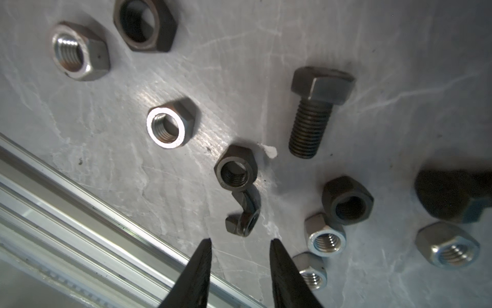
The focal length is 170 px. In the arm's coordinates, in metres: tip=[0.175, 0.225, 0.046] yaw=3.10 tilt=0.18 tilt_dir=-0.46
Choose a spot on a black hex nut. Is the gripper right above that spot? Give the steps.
Black hex nut: pixel (236, 168)
Spot straight below the gripper: (243, 222)
Offset right in the picture: about -0.006 m
Offset up in the picture: about 0.029 m
Picture right, in the arm's axes = (cos(yaw), sin(yaw)) = (cos(3.10), sin(3.10)) = (-0.999, 0.042)
Picture up, in the arm's axes = (-sin(yaw), cos(yaw)) = (-0.042, -0.999)
Move = offset right * picture right + offset up * picture up = -0.006 * (-0.999, 0.042) + 0.029 * (-0.042, -0.999) = (0.005, -0.029) m
Goal = tip + move = (0.175, 0.225) + (0.005, -0.029) = (0.180, 0.196) m
Length of the move = sqrt(0.005^2 + (-0.029)^2) = 0.029 m
Lined up (within 0.02 m)? 0.029 >= 0.02, so no
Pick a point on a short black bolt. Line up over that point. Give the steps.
Short black bolt: pixel (316, 109)
Spot straight below the gripper: (243, 222)
Offset right in the picture: about 0.033 m
Offset up in the picture: about 0.068 m
Picture right, in the arm's axes = (cos(yaw), sin(yaw)) = (cos(3.10), sin(3.10)) = (-0.999, 0.042)
Picture up, in the arm's axes = (-sin(yaw), cos(yaw)) = (-0.042, -0.999)
Move = offset right * picture right + offset up * picture up = 0.033 * (-0.999, 0.042) + 0.068 * (-0.042, -0.999) = (-0.036, -0.067) m
Goal = tip + move = (0.175, 0.225) + (-0.036, -0.067) = (0.139, 0.158) m
Length of the move = sqrt((-0.036)^2 + (-0.067)^2) = 0.076 m
Lined up already (within 0.02 m)? 0.076 >= 0.02, so no
